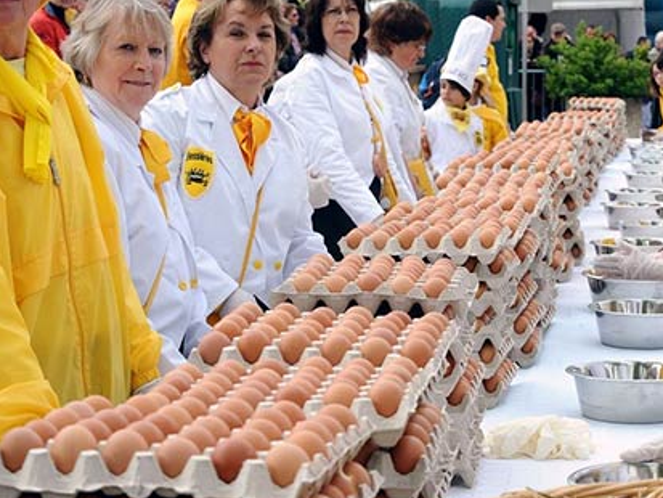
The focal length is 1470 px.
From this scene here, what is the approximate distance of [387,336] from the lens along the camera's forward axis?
8.51 ft

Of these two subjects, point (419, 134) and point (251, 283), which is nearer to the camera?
point (251, 283)

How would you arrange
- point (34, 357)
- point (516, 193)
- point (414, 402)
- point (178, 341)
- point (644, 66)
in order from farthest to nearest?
point (644, 66), point (516, 193), point (178, 341), point (34, 357), point (414, 402)

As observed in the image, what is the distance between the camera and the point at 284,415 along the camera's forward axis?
2.09 metres

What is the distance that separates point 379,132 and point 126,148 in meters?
3.13

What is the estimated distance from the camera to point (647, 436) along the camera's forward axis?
3625mm

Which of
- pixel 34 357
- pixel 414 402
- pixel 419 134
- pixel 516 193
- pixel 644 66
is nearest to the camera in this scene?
pixel 414 402

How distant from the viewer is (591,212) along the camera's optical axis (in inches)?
330

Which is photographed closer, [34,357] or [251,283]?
[34,357]

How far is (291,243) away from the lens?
474 centimetres

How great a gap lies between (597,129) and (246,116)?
5594 mm

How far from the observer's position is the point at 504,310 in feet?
12.9

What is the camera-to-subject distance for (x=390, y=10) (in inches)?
311

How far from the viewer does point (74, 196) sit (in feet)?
10.3

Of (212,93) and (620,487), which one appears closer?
(620,487)

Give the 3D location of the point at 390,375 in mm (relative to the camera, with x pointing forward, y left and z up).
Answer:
(2300, -93, -197)

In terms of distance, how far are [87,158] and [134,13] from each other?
0.87 metres

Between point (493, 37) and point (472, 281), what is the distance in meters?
8.17

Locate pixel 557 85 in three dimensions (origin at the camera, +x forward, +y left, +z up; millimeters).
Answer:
(18985, -2926, 2107)

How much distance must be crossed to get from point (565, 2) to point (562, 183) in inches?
797

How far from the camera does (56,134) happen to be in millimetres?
3149

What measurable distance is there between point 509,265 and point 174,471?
212 centimetres

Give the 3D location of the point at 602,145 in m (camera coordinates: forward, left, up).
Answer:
(10.10, -1.87, 0.71)
